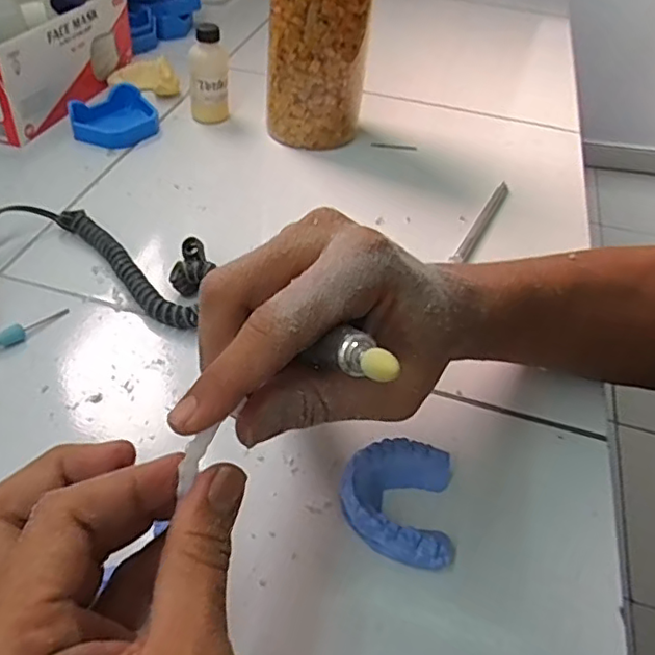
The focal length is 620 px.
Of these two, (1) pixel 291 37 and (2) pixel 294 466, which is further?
(1) pixel 291 37

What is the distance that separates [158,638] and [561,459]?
249mm

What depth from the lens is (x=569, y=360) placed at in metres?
0.363

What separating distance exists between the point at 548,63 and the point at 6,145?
2.686 feet

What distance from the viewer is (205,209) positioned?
1.605ft

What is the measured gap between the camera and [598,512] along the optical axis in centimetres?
33.3

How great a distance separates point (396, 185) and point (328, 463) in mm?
299

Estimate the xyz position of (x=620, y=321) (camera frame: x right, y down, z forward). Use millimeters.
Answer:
(162, -4, 353)

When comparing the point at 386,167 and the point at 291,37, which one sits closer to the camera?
the point at 291,37

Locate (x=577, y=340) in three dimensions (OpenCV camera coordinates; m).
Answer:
(0.138, 0.007, 0.352)

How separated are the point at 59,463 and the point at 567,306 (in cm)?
25.9

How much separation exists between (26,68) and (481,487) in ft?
1.596

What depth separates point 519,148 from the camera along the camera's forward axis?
61.0cm

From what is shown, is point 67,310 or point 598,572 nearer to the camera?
point 598,572

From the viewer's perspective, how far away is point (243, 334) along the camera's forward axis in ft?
0.716

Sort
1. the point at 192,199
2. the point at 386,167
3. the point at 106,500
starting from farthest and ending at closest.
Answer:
the point at 386,167
the point at 192,199
the point at 106,500

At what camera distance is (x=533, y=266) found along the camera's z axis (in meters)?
0.349

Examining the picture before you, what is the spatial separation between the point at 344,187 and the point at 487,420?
0.842 ft

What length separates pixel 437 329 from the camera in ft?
0.841

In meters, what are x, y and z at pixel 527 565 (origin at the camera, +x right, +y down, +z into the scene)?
(0.096, 0.114, 0.307)

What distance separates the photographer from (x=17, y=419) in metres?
0.330

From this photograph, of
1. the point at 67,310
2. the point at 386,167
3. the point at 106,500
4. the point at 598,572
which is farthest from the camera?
the point at 386,167

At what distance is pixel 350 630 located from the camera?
0.274 meters
